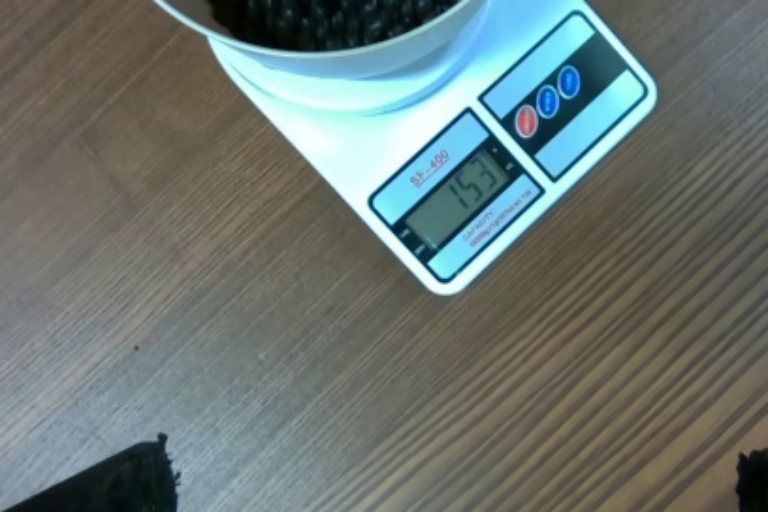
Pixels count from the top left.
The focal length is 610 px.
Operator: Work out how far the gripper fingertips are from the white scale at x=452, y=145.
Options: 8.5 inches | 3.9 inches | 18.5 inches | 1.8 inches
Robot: 8.5 inches
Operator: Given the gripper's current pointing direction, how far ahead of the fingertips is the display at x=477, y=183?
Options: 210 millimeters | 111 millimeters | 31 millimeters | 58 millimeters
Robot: 210 millimeters
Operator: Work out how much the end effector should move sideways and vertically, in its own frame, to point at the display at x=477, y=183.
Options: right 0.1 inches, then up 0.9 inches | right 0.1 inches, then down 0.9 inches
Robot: right 0.1 inches, then down 0.9 inches
